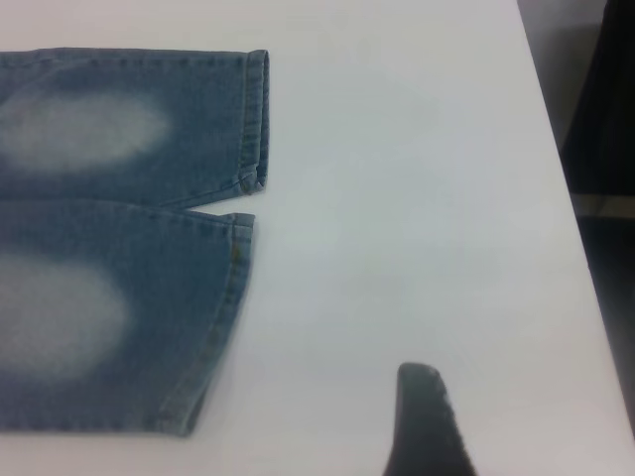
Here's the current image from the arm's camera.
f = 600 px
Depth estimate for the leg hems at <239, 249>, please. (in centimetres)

approximately 49.5cm

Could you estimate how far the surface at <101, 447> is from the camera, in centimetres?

approximately 41.2cm

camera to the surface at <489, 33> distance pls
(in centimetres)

approximately 64.1cm

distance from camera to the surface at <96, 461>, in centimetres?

approximately 40.7cm

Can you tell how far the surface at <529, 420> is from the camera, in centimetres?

approximately 40.7cm

